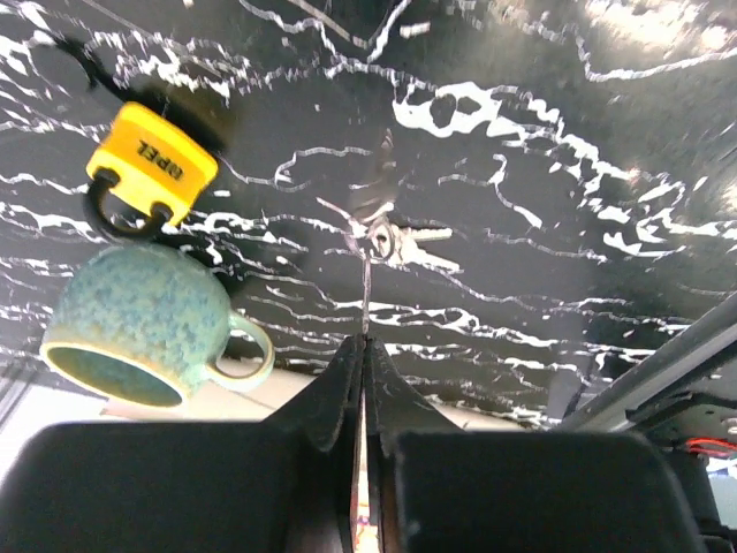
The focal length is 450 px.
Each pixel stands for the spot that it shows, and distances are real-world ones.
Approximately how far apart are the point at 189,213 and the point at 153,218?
67 mm

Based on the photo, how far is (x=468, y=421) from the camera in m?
0.074

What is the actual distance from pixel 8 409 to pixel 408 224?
2.271 ft

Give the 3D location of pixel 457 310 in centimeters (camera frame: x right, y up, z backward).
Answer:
(5.9, -2.0, -30.4)

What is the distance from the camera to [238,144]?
225 millimetres

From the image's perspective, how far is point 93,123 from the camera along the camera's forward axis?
23.1 cm

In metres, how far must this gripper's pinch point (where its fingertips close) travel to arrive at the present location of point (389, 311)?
0.172

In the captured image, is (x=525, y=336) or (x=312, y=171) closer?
(x=312, y=171)

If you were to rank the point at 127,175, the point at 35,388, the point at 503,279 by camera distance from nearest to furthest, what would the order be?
the point at 127,175
the point at 503,279
the point at 35,388

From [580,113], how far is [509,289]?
0.121m

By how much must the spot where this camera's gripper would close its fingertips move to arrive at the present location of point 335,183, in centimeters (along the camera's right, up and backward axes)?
(-1.6, 7.0, -8.5)

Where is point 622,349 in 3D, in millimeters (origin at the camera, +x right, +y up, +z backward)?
(173, -47, -306)

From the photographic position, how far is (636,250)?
0.233m

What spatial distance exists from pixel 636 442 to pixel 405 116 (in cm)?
18.3

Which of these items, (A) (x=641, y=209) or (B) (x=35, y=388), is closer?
(A) (x=641, y=209)

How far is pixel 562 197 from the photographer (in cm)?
21.5

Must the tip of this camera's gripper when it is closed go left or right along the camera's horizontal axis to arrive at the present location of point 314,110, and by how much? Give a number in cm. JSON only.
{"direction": "left", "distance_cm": 2.3}

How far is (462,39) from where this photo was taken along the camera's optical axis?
0.167 meters

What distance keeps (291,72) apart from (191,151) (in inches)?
2.57

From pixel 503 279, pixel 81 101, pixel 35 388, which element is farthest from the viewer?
pixel 35 388

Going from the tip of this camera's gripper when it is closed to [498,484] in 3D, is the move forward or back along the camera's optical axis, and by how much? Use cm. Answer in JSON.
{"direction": "back", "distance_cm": 11.2}

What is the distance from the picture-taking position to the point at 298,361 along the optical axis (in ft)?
1.348

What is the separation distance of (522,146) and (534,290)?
10.6cm

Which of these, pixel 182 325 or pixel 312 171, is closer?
pixel 312 171

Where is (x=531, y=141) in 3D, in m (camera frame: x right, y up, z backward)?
(0.070, 0.061, -0.195)

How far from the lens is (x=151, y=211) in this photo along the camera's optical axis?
0.685ft

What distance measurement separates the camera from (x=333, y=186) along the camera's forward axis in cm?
23.6
